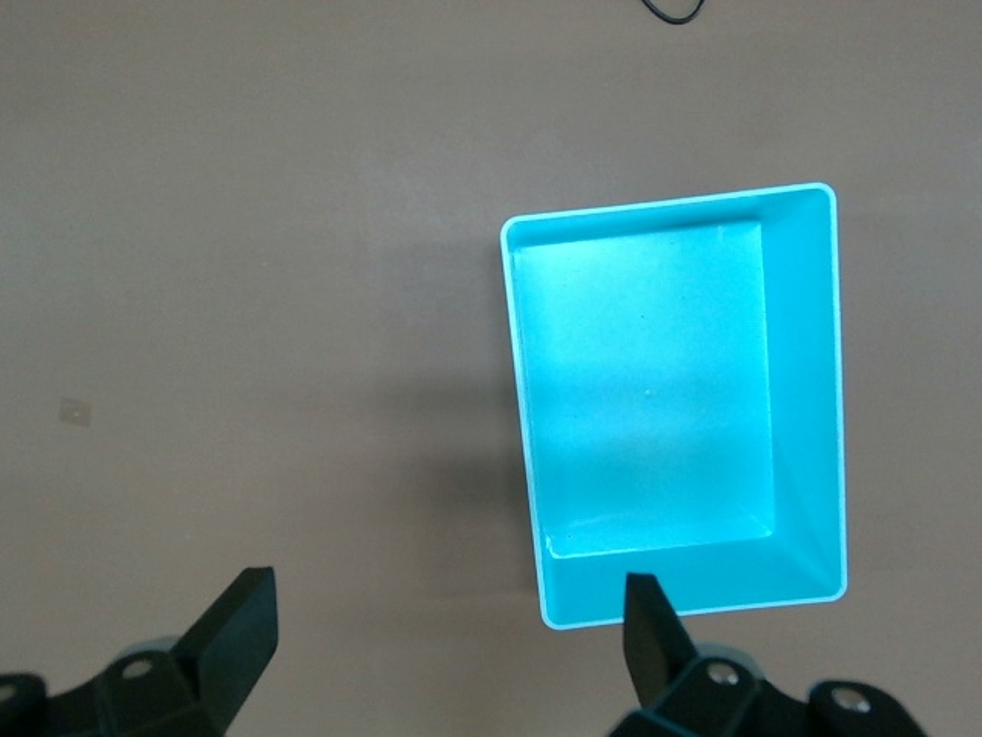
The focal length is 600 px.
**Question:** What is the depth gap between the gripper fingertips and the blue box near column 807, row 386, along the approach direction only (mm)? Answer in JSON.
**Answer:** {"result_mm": 319}

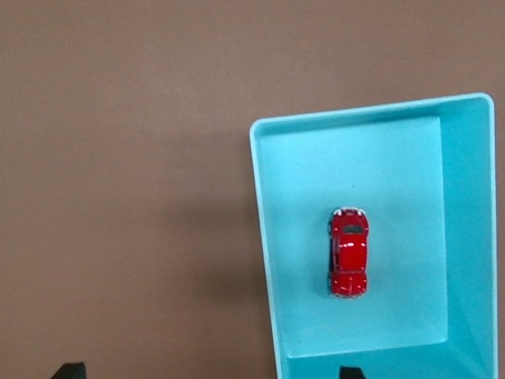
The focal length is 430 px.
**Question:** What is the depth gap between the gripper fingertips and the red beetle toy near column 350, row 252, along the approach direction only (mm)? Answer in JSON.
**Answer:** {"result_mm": 349}

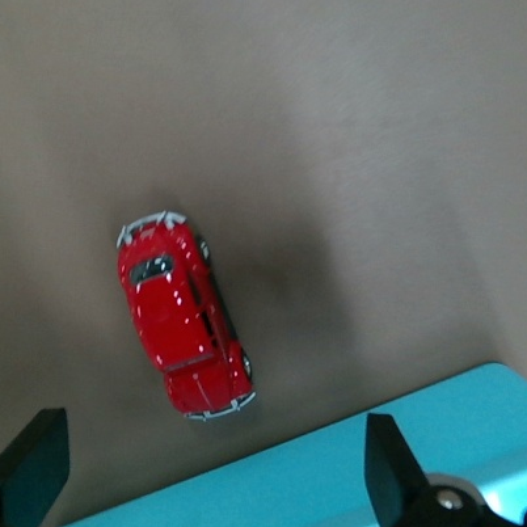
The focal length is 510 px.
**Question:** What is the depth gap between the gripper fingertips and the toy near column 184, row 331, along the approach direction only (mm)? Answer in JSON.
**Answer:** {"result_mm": 89}

